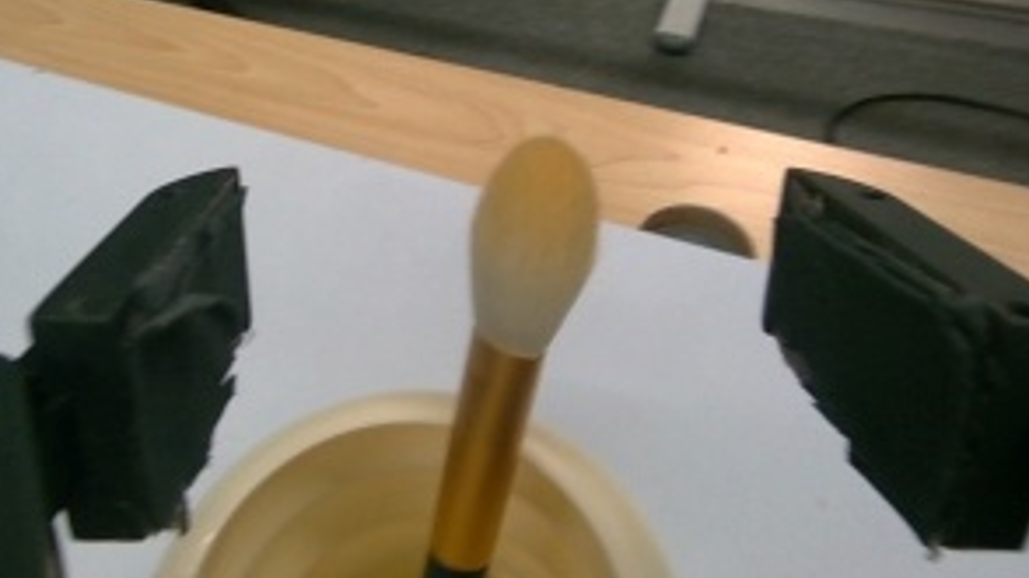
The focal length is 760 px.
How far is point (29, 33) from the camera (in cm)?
47.1
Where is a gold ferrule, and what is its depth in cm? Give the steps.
Position in the image: (502, 376)
Edge pixels: (450, 449), (515, 464)
Size in the image = sqrt((515 - 450)^2 + (464 - 449)^2) = 67 px
Real size ≈ 1.1 cm
Depth = focal length * real size / size in the image = 760 * 1.1 / 67 = 12.5 cm
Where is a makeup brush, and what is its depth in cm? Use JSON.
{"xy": [537, 204], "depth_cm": 11.8}
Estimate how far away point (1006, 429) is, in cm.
6.6
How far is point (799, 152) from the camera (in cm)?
36.3
